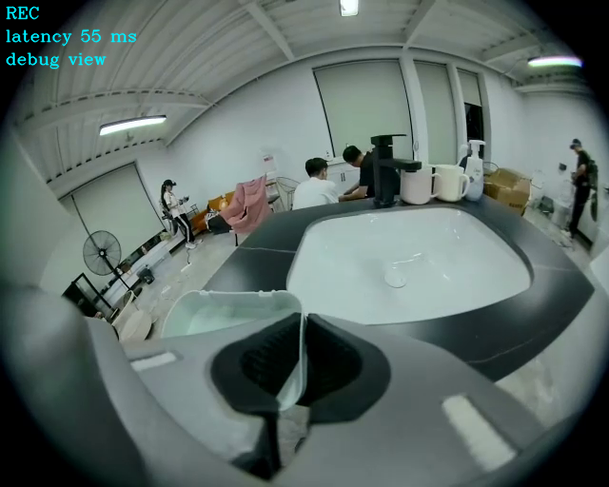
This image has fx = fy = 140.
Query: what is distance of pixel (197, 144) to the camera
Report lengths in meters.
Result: Estimated at 2.49 m.
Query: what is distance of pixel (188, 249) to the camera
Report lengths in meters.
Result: Looks like 2.66 m.
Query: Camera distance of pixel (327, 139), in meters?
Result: I'd estimate 2.23 m.
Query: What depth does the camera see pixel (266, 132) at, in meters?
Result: Roughly 2.28 m.
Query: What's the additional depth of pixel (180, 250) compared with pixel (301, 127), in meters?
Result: Pixel (180, 250) sits 0.59 m further back.
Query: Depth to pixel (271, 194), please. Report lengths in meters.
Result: I'd say 2.63 m.
